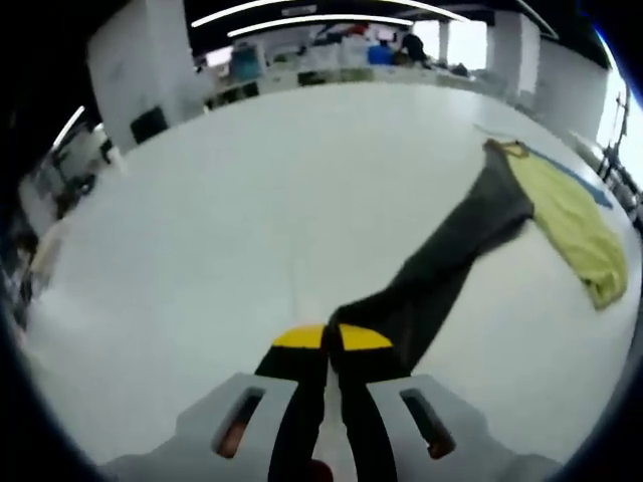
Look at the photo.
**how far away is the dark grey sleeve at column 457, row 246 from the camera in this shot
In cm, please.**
That's 16.0 centimetres.

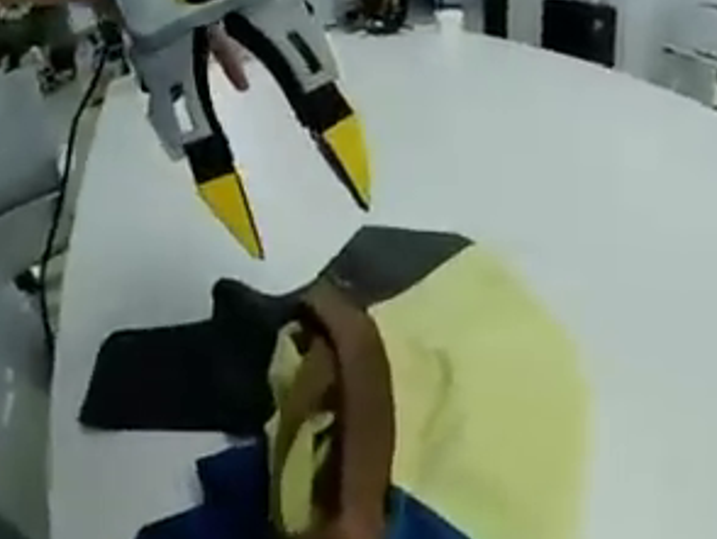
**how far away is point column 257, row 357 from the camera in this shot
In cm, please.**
That's 28.7 centimetres.

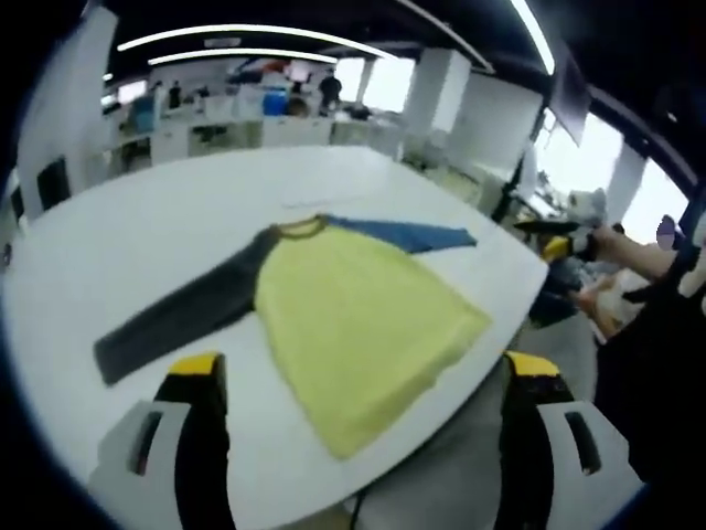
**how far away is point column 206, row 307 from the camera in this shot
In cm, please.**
That's 29.7 centimetres.

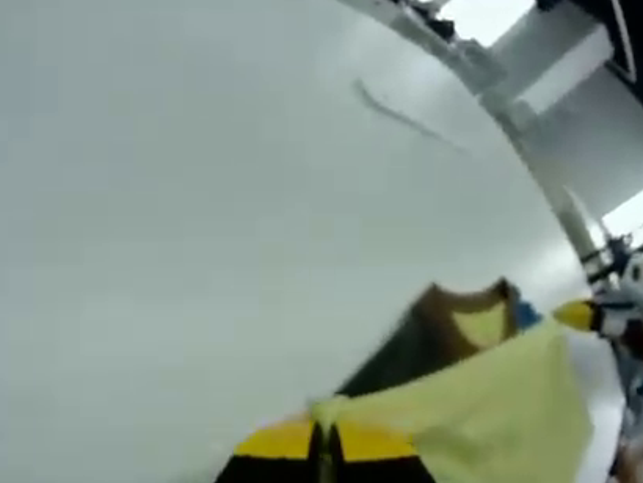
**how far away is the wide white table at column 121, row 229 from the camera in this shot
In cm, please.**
That's 12.5 centimetres.

